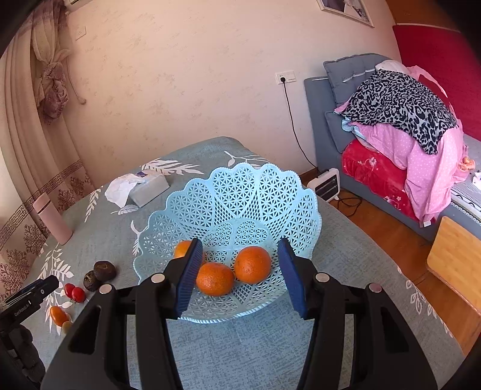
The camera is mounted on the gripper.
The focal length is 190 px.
**Question:** Determine if the blue lattice basket at (244,206) sits right or left of the small heater in the picture.
**Answer:** Left

**Question:** Which way does the orange at (252,260) have to go in the picture to reach the small heater? Up or down?
**Answer:** Up

**Question:** Direction check: does moving the orange at (252,260) to the small heater mean going left or right in the image?
**Answer:** Right

**Question:** Would the orange at (252,260) turn out narrow enough for fingers spreading to 1.5 cm? Reply YES or NO.
**Answer:** NO

**Question:** would the orange at (252,260) travel farther from the camera or closer to it on its way to the blue lattice basket at (244,206)?
**Answer:** Farther

**Question:** quick depth q: does the blue lattice basket at (244,206) need to go farther from the cam or closer to the cam to get to the small heater?
**Answer:** Farther

